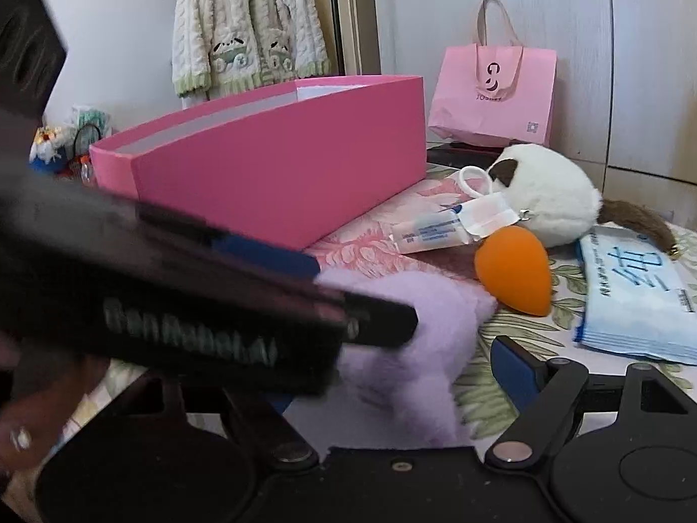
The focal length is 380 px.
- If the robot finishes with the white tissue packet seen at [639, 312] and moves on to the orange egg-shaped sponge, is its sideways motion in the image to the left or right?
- left
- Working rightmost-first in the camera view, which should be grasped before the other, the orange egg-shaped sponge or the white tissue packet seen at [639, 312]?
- the white tissue packet
